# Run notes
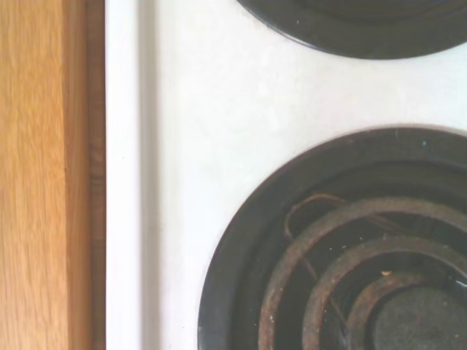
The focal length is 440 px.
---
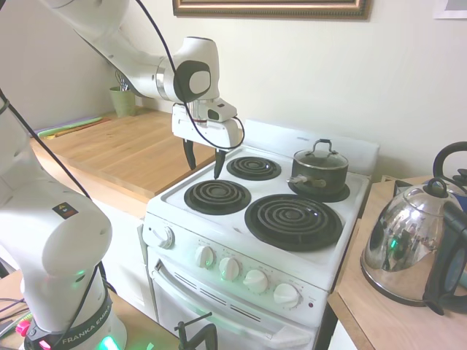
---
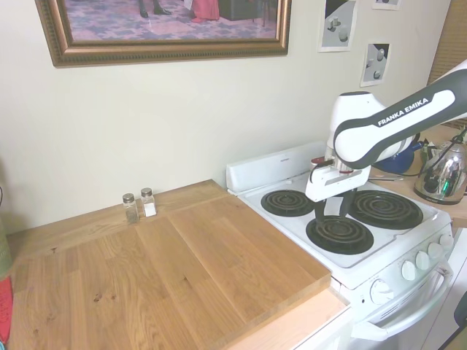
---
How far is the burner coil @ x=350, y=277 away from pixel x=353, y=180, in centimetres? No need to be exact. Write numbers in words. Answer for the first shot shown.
Four centimetres
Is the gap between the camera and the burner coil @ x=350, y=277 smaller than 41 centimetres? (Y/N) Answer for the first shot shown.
Y
